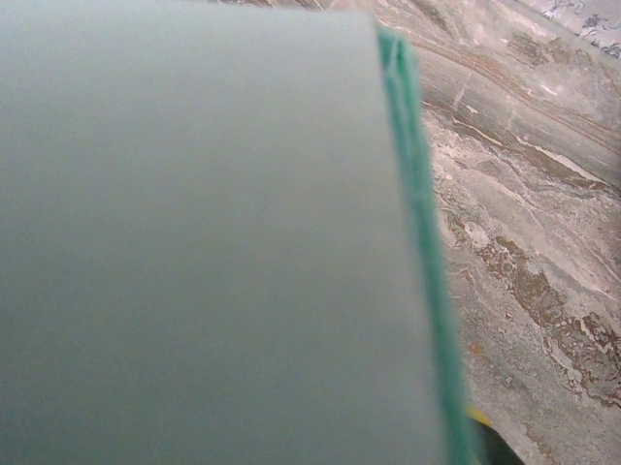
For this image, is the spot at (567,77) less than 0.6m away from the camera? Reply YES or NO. YES
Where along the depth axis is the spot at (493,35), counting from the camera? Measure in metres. 0.277m
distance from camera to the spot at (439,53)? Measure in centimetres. 26.0cm
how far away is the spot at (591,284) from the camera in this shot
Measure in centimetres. 22.9cm
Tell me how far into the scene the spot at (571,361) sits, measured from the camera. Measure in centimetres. 21.2cm
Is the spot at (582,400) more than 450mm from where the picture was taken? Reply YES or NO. NO
